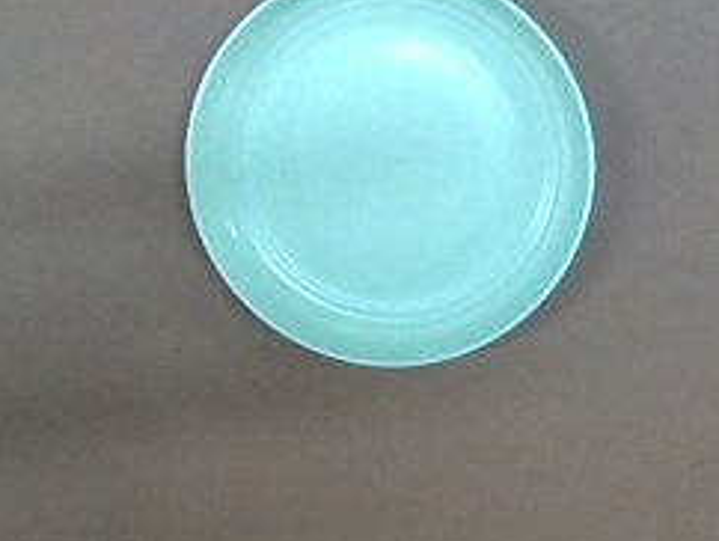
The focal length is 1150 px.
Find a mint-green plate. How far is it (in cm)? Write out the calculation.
Location: (390, 129)
Edge pixels: (188, 163), (592, 163)
Span in the image = 592 - 188 = 404 px
True span: about 19.6 cm
Distance = focal length * true span / span in the image = 1150 * 19.6 / 404 = 55.8 cm
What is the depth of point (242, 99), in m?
0.553
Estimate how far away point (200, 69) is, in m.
0.561
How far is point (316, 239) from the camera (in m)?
0.578
